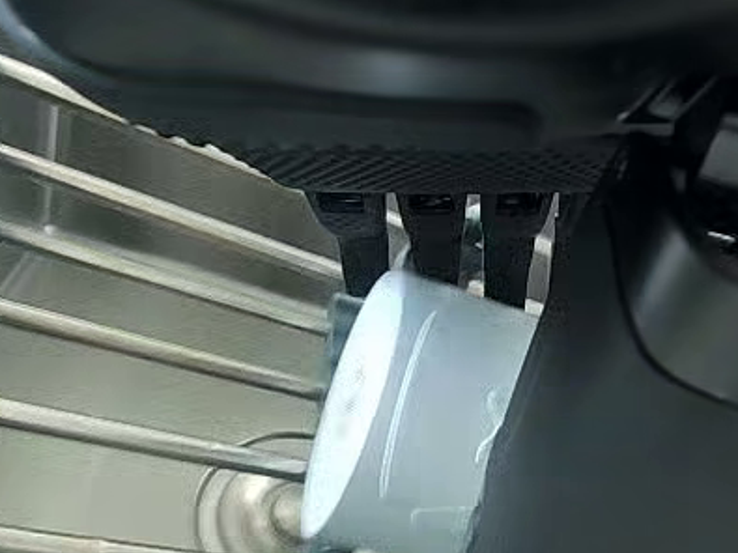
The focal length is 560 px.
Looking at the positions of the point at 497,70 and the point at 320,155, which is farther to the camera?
the point at 320,155

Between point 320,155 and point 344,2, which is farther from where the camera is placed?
point 320,155

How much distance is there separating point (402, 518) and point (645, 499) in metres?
0.06

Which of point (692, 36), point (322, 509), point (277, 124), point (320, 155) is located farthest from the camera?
point (322, 509)

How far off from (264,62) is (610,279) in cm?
4.3

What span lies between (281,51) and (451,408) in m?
0.08

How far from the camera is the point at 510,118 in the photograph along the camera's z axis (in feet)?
0.20

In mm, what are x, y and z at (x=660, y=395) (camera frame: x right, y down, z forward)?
(32, 13, 58)

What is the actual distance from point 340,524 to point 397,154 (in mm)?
77

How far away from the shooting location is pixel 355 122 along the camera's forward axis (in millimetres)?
65

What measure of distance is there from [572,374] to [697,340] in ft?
0.06

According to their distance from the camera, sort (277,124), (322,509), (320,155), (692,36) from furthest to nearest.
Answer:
(322,509) → (320,155) → (277,124) → (692,36)

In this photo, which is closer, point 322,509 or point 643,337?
point 643,337

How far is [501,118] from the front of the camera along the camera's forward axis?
6.0 cm

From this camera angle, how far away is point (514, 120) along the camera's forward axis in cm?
6.0

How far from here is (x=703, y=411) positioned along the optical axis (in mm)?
57

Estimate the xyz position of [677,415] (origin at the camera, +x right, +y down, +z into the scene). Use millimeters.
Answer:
(34, 16, 58)

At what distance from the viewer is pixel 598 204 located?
0.07m

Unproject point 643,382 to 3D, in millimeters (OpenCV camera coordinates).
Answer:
(31, 12, 59)

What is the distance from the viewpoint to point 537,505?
77 millimetres

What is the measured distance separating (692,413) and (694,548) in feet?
0.07

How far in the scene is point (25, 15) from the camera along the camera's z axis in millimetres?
59

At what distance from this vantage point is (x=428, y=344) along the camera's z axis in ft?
0.39
